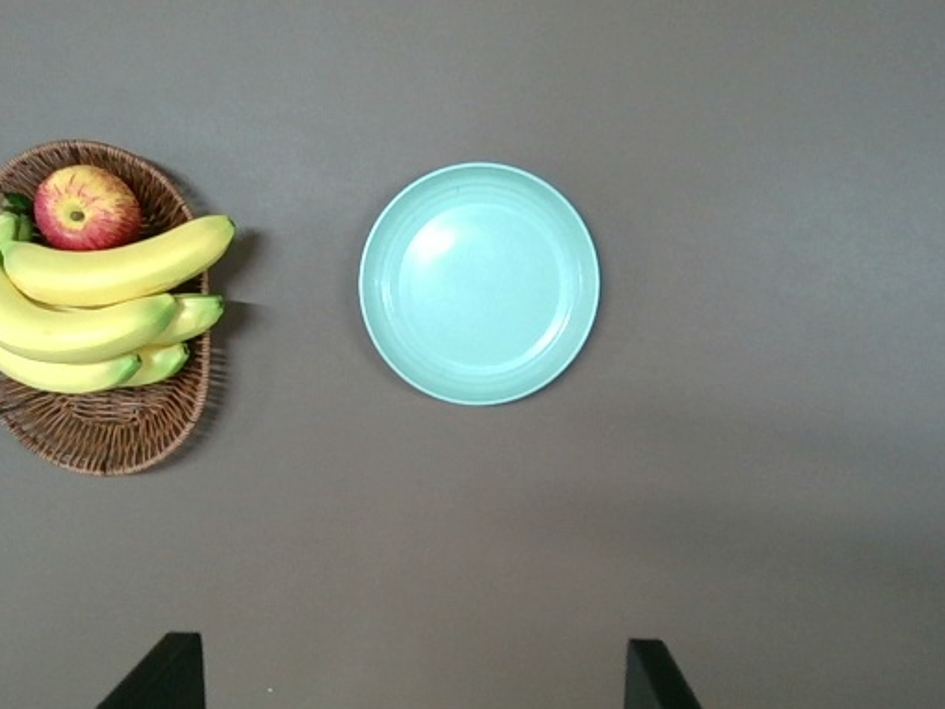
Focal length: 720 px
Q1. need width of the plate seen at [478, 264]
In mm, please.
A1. 198 mm

